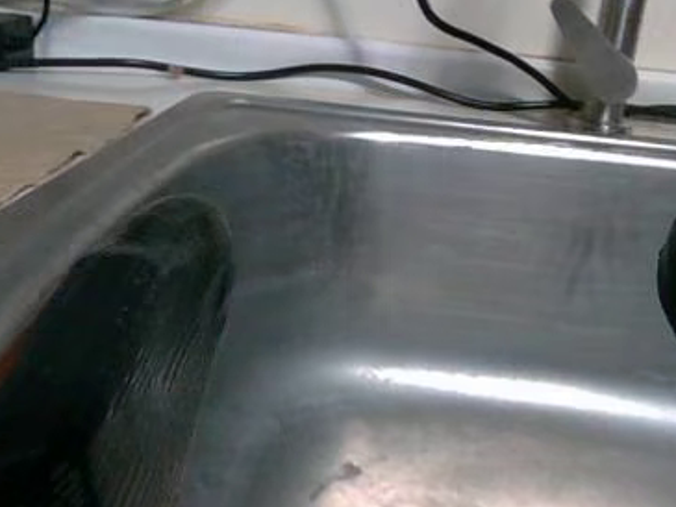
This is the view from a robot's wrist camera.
[request] Is the surface at [632, 58] farther from the camera than the surface at [56, 141], or is it the other way around?
[reply] the surface at [632, 58]
[request] dist the surface at [526, 222] to the surface at [149, 98]? Report lengths in mm.
[reply] 252 mm
[request] please estimate depth for the surface at [286, 8]
Report lengths in mm.
[reply] 537 mm
[request] Guess how far the surface at [454, 339] is from the lens. Report lengths in mm.
[reply] 495 mm
